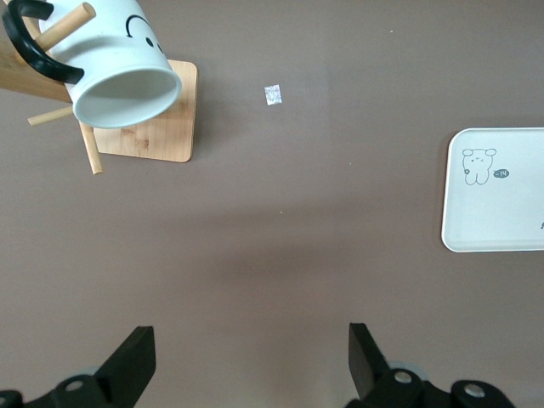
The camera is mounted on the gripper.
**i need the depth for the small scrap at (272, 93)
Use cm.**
It's about 54.4 centimetres away.

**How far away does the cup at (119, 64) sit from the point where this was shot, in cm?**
Maybe 25.7 centimetres.

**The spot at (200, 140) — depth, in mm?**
That's 555 millimetres.

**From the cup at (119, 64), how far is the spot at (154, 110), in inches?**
My estimate is 3.6 inches.

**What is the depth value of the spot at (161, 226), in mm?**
Close to 581 millimetres.

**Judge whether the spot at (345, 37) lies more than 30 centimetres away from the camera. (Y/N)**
Y.

